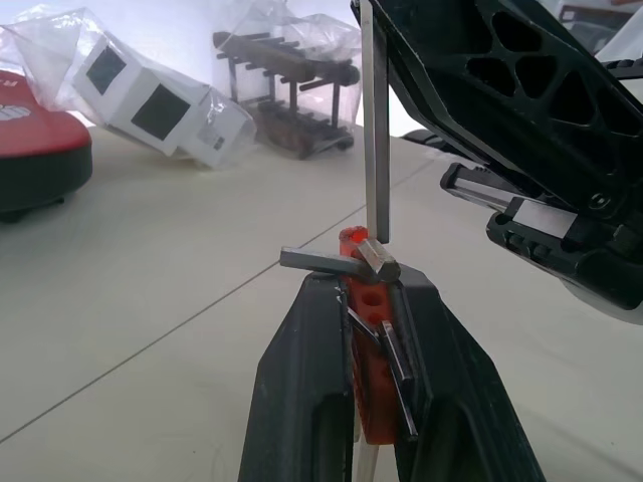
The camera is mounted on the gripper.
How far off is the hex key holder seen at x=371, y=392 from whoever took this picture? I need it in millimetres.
68
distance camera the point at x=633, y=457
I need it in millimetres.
218
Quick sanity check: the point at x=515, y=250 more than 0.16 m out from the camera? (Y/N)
N
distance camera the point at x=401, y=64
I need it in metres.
0.073
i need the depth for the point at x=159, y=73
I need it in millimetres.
412
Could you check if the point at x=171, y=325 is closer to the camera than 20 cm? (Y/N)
N
